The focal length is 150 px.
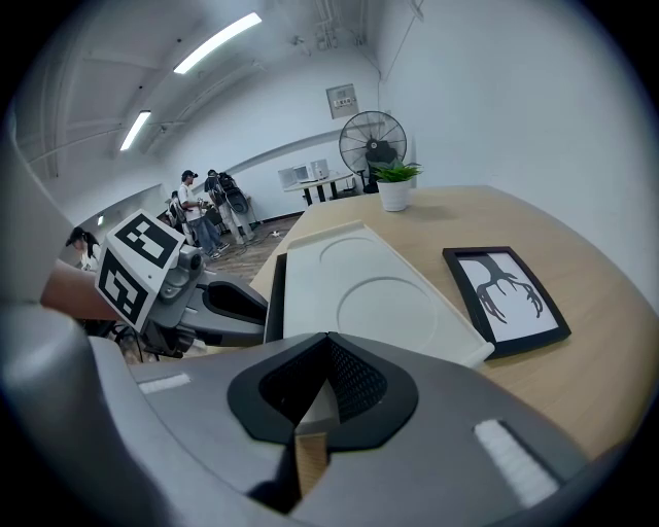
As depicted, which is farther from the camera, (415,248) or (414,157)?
(414,157)

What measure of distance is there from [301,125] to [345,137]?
4.340ft

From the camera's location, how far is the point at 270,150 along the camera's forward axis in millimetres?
2531

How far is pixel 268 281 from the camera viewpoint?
0.319m

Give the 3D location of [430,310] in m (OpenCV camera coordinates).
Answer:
(0.081, 0.042, 0.109)

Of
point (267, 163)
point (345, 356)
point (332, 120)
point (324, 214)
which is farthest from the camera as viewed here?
point (267, 163)

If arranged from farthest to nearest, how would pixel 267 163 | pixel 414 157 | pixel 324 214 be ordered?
pixel 267 163
pixel 414 157
pixel 324 214

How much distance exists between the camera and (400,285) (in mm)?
139

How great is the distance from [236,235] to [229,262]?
71.7 cm

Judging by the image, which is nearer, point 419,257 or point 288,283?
point 288,283

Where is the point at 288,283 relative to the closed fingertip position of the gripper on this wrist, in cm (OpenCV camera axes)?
(-4.2, -2.3, 7.5)

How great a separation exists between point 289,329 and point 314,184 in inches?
72.35

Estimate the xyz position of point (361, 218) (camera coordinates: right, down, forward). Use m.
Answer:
(0.103, -0.128, 0.486)

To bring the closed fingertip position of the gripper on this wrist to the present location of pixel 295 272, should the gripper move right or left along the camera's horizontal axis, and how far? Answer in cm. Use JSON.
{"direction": "left", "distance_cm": 3.8}

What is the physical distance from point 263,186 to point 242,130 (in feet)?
4.176

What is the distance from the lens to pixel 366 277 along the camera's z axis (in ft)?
0.525

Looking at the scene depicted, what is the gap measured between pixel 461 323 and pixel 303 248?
21.9cm

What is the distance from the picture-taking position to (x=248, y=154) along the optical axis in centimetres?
259.9

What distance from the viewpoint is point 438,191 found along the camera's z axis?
0.575m

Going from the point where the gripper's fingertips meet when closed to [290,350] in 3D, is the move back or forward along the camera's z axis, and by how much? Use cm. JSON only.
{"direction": "back", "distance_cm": 2.8}

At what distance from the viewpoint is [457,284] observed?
0.642ft

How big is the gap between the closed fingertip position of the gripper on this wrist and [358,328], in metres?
0.031

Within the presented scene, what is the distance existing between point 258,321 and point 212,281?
76mm

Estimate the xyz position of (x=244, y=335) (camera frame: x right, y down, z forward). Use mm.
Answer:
(-85, 76, 134)

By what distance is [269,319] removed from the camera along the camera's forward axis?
0.159 meters

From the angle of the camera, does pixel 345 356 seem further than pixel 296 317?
No

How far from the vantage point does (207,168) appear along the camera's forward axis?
2.795 m
